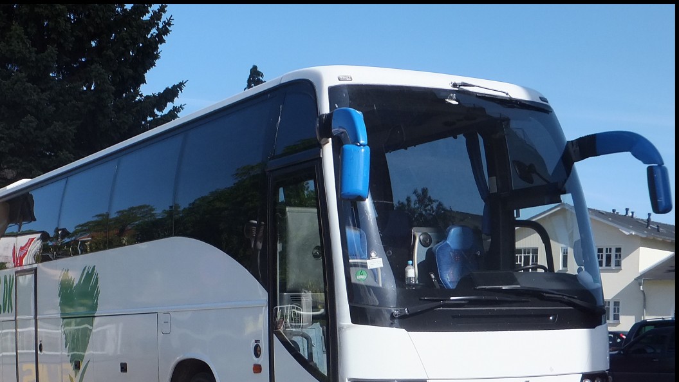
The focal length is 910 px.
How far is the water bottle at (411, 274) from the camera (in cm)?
707.0
